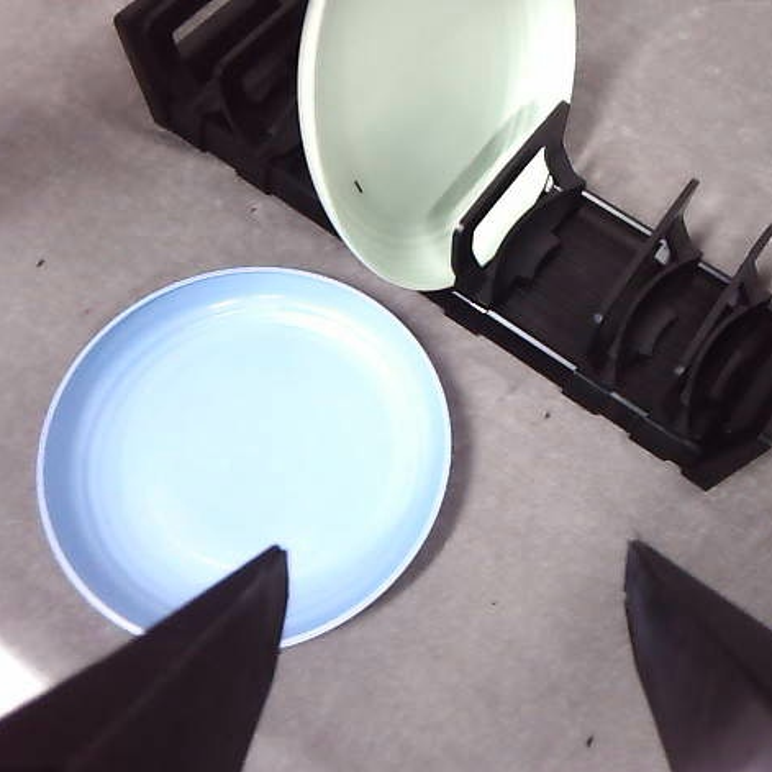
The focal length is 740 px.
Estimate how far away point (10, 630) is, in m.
0.353
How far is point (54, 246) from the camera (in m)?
0.430
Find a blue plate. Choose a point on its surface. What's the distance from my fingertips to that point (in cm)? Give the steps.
Where the fingertips would meet: pixel (461, 568), depth: about 12.3 cm
Blue plate: pixel (254, 408), depth: about 39.6 cm
Ahead = object depth - fingertip depth = 39.6 - 12.3 = 27.3 cm
Right of the fingertips: about -10.8 cm
Down from the fingertips: about -2.0 cm
Distance = sqrt(ahead^2 + right^2 + down^2) = sqrt(27.3^2 + (-10.8)^2 + (-2.0)^2) = 29.4 cm
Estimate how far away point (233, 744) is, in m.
0.099
